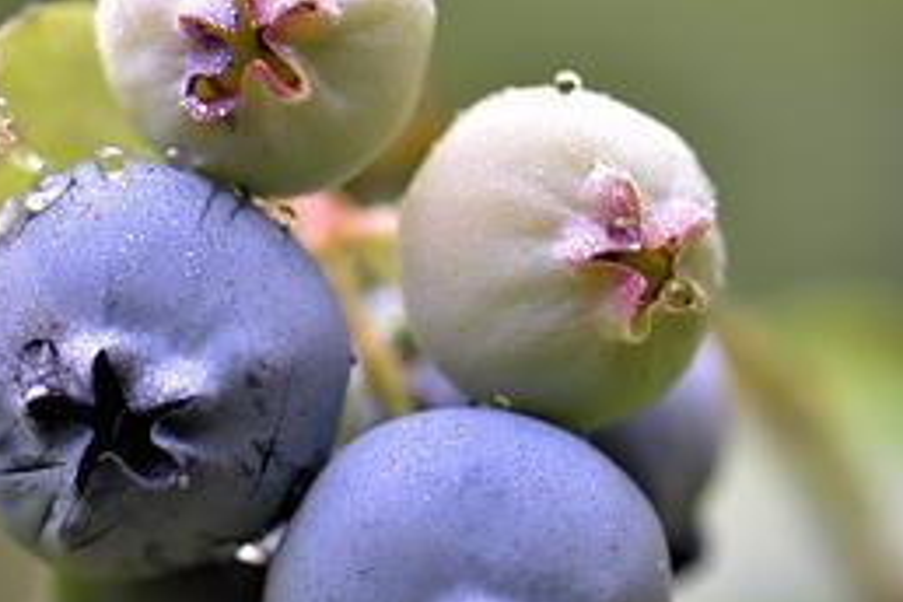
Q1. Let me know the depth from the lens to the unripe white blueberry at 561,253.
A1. 12.6 centimeters

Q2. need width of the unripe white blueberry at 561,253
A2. 1.1 centimeters

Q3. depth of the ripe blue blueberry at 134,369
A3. 12.4 centimeters

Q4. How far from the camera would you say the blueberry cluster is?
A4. 12.8 centimeters

